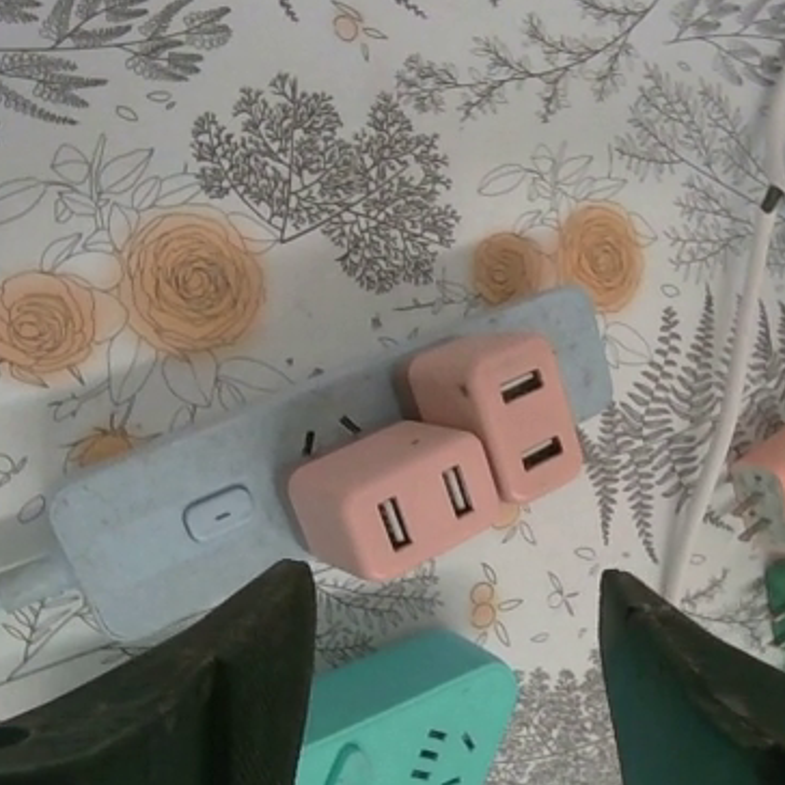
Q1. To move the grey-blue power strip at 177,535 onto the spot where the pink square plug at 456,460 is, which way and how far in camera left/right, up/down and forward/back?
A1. 7.1 cm to the right, then 1.9 cm up, then 1.6 cm back

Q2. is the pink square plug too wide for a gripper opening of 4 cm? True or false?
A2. true

